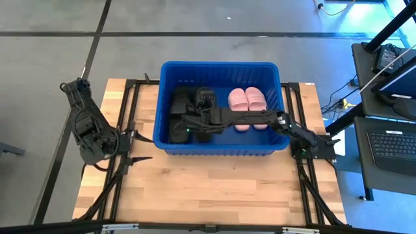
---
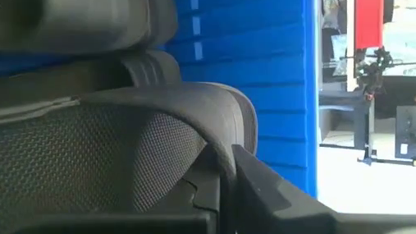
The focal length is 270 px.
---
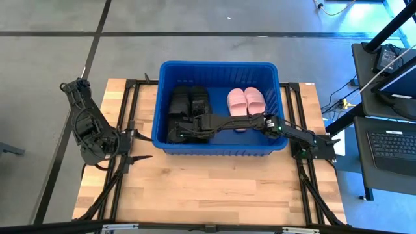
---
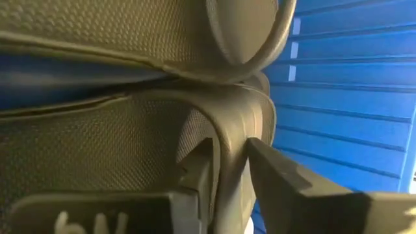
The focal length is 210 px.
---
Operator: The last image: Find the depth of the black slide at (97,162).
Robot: 0.1 metres
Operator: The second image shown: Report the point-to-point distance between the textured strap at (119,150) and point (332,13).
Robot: 3.2 metres
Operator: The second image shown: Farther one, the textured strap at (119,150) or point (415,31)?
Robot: Point (415,31)
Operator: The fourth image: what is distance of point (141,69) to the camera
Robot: 0.1 metres
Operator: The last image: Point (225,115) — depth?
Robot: 0.1 metres
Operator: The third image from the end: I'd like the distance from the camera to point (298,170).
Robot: 0.3 metres
